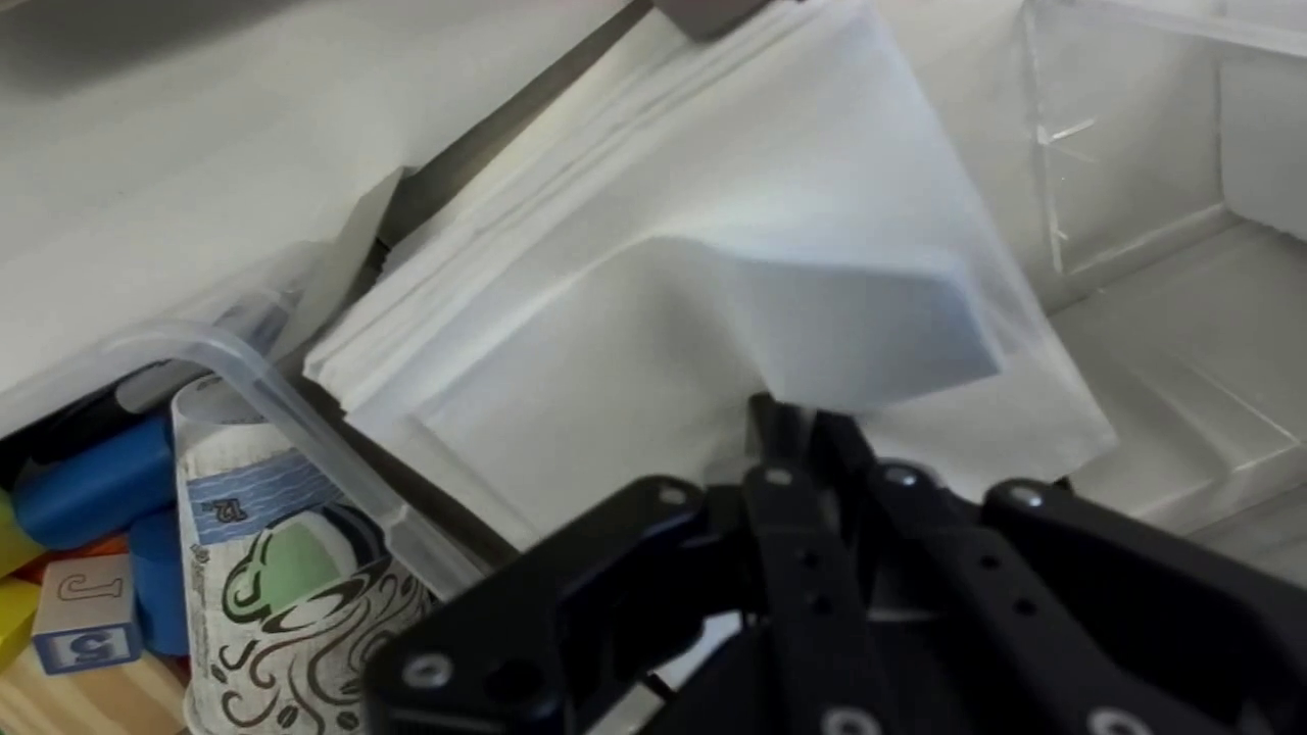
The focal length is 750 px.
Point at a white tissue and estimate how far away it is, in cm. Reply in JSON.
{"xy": [867, 315], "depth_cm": 15.3}
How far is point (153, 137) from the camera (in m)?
0.230
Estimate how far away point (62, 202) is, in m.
0.236
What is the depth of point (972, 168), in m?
0.277
